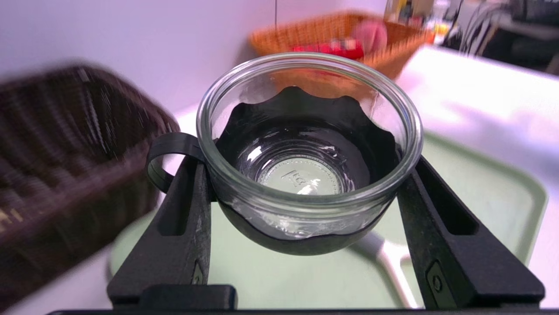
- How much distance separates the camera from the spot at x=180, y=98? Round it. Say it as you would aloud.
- Forty-two centimetres
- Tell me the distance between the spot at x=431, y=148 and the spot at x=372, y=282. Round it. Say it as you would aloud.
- Twenty-one centimetres
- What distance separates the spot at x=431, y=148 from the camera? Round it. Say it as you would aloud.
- Thirty-six centimetres
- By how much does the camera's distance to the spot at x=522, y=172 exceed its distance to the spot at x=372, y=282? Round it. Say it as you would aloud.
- Ten centimetres
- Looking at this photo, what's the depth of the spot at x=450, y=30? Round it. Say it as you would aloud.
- One hundred thirty centimetres
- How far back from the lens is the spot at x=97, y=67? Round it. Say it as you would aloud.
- Thirty-one centimetres
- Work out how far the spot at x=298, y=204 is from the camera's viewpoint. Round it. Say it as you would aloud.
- Eight centimetres
